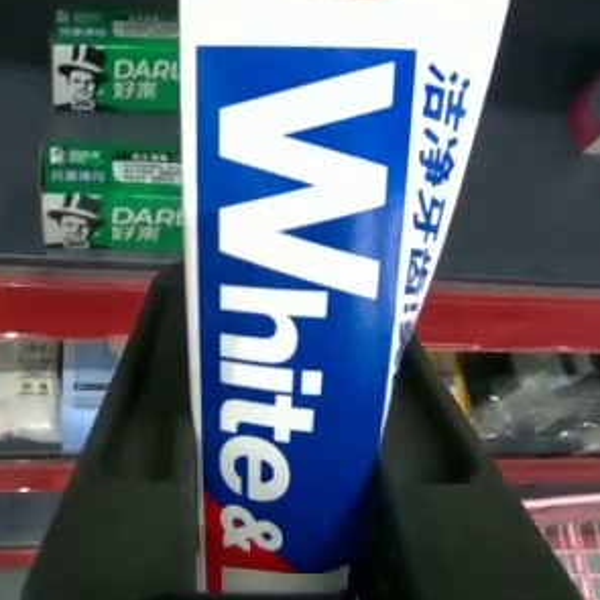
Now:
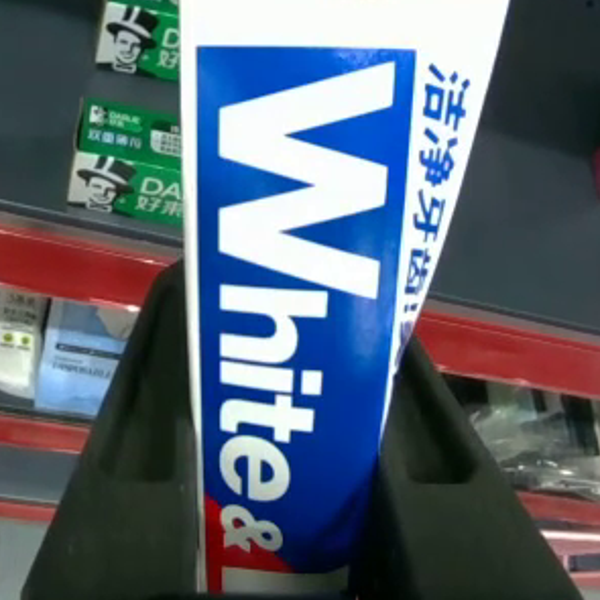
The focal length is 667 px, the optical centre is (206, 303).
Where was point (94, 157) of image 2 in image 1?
[61, 197]
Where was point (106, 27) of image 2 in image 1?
[58, 70]
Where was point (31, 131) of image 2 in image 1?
[2, 182]
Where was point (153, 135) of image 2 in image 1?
[115, 165]
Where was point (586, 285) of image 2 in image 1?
[580, 240]
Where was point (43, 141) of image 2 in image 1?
[15, 189]
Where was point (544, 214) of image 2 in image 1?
[525, 177]
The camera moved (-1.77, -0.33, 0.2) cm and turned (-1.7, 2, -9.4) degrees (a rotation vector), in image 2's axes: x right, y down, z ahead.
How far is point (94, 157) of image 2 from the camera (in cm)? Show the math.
Same point in image 1: (61, 197)
Lens distortion: small
Without the rotation = (61, 197) rotated by (1.7, -2, 9.4) degrees = (57, 151)
Shift in x = 57 - 94 = -37 px
Pixels from centre = 57 - 206 = -149 px
Depth = (focal length * move right - pixels from centre * move ahead) / shift = (667 * (-1.77) - (-149) * 0.2) / (-37) = (-1180.59 - (-29.8)) / (-37) = -1150.79 / (-37) = 31.1 cm
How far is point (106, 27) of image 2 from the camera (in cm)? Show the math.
Same point in image 1: (58, 70)
Lens distortion: small
Without the rotation = (58, 70) rotated by (1.7, -2, 9.4) degrees = (74, 22)
Shift in x = 74 - 106 = -32 px
Pixels from centre = 74 - 206 = -132 px
Depth = (focal length * move right - pixels from centre * move ahead) / shift = (667 * (-1.77) - (-132) * 0.2) / (-32) = (-1180.59 - (-26.4)) / (-32) = -1154.19 / (-32) = 36.1 cm
